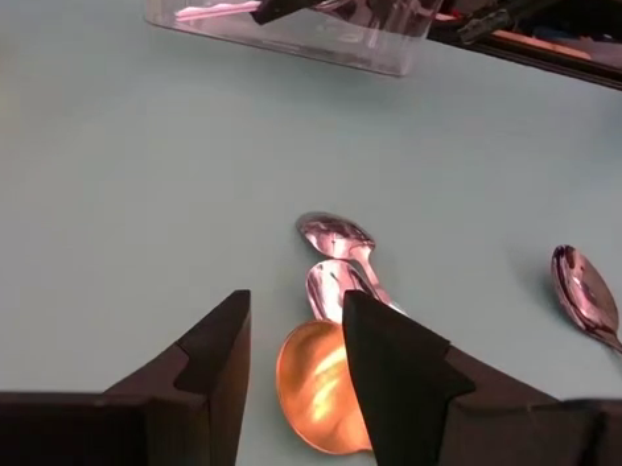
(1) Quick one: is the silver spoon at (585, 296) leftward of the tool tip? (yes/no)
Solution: No.
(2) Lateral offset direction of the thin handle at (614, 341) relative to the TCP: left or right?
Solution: Right.
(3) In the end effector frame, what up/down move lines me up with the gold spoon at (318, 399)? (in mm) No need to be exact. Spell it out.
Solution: Fifty-eight millimetres down.
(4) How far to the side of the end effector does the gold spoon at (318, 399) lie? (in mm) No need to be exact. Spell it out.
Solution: Thirteen millimetres right.
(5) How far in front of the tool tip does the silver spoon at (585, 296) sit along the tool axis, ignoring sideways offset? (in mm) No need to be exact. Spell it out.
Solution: One hundred ten millimetres.
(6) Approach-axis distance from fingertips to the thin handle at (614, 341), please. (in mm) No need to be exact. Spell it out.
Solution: Ninety-five millimetres.
